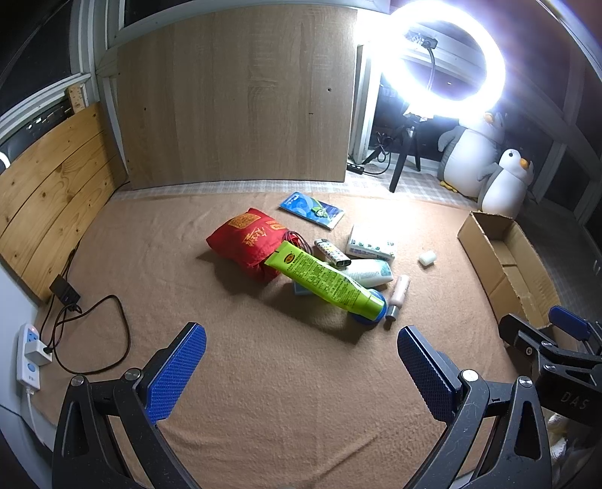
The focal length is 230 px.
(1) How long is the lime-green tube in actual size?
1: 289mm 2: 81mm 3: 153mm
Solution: 3
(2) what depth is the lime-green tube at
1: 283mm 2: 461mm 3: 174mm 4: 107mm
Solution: 1
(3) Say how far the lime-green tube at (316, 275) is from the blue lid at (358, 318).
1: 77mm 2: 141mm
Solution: 1
